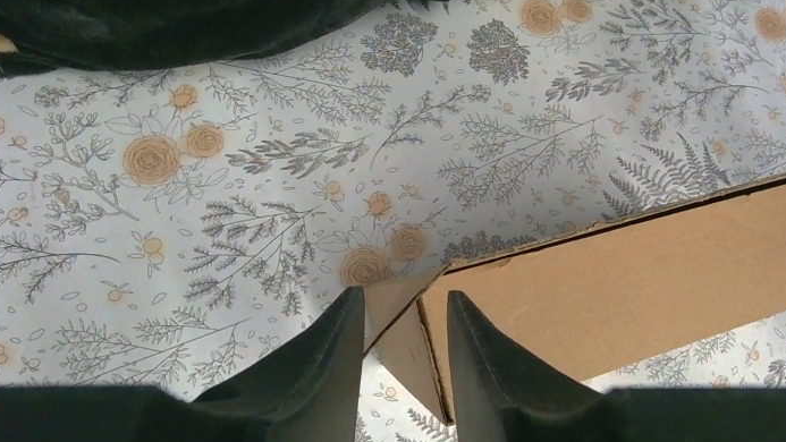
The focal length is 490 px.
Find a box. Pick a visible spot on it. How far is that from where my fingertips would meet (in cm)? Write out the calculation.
Where the fingertips would meet: pixel (408, 296), depth ≈ 14.9 cm
Box: pixel (605, 295), depth ≈ 21.4 cm
Forward = object depth − fingertip depth = 21.4 − 14.9 = 6.5 cm
Right of the fingertips ≈ 8.6 cm
Down from the fingertips ≈ 0.8 cm
Total distance = √(forward² + right² + down²) = √(6.5² + 8.6² + 0.8²) = 10.8 cm
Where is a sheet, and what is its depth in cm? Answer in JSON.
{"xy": [170, 202], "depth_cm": 36.2}
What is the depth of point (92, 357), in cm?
33.4
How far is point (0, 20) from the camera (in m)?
0.309
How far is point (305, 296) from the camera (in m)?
0.368
